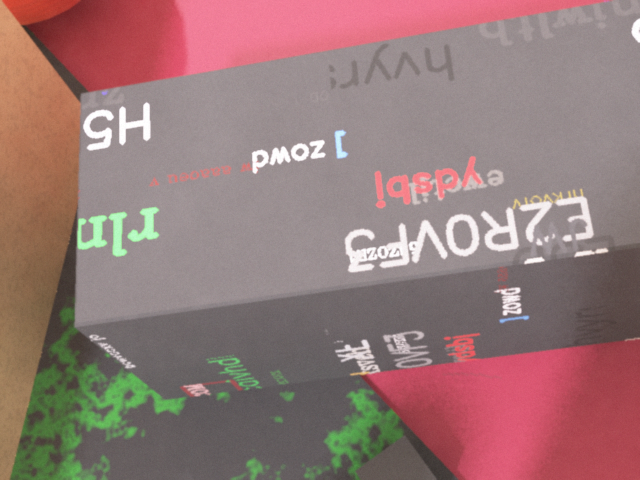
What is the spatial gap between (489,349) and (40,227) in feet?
0.49

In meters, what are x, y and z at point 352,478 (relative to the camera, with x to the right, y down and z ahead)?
(0.010, 0.071, 0.307)

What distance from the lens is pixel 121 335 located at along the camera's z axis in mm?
271

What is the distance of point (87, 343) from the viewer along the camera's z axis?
0.34 metres

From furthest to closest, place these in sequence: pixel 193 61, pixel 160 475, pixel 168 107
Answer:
pixel 193 61, pixel 160 475, pixel 168 107

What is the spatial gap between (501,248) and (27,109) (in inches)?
6.44

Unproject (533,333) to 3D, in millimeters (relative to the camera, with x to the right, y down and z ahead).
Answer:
(61, 27, 295)

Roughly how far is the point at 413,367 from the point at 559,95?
98 millimetres

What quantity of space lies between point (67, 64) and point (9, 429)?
144 millimetres

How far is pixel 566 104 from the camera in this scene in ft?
0.86

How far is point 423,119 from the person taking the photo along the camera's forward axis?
267 mm

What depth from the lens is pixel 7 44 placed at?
12.34 inches

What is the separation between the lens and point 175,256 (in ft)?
0.87

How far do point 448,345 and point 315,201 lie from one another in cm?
6.6

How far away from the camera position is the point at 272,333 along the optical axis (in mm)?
279

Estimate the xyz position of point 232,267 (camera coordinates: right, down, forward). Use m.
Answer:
(-0.022, 0.007, 0.261)

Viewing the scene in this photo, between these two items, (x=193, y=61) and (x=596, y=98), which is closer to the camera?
(x=596, y=98)

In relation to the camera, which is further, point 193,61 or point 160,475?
point 193,61

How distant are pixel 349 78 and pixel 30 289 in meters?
0.13

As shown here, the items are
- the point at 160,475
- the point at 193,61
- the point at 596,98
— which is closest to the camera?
the point at 596,98

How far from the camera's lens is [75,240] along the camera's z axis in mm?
359

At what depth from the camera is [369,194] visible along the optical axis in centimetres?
26.1

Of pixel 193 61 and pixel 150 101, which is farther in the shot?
pixel 193 61
